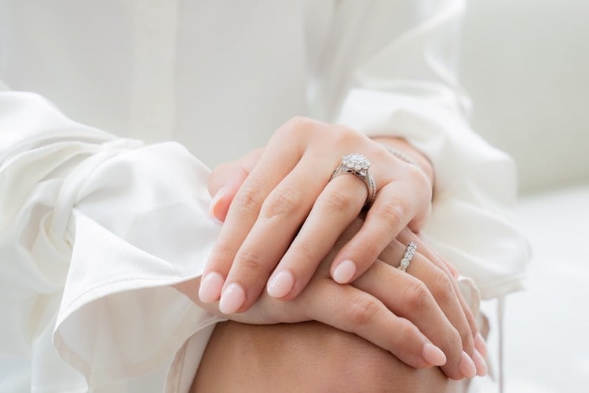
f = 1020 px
Estimate how far from the lens the diamond halo ring is. I need it in cm.
=> About 44.2 cm.
is point 31,236 closer than 90 cm to the camera
Answer yes or no.
=> Yes.
Between point 279,163 and point 58,64, which is further from where the shot was taken?
=> Point 58,64.
Length of the straight line joining the diamond halo ring near 359,171 and point 159,272 in cm?
=> About 9.7 cm.
